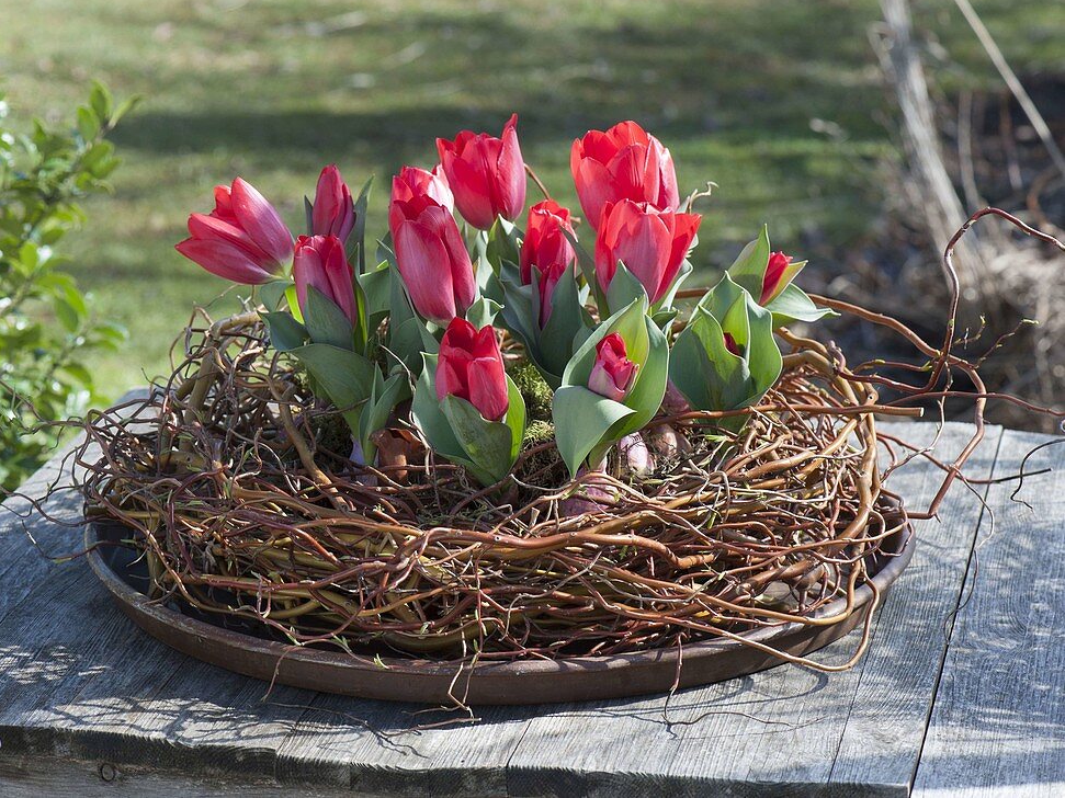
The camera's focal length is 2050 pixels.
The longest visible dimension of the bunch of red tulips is 13.3 inches.
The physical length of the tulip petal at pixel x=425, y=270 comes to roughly 2.1 inches.
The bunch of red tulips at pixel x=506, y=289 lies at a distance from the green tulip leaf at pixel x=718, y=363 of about 4.7 inches.
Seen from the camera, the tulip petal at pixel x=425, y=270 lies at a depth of 40.5 inches.
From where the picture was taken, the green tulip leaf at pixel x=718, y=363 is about 41.7 inches away.
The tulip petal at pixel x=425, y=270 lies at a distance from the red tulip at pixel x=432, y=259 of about 0.3 inches.
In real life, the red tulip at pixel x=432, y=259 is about 2.5 inches long.
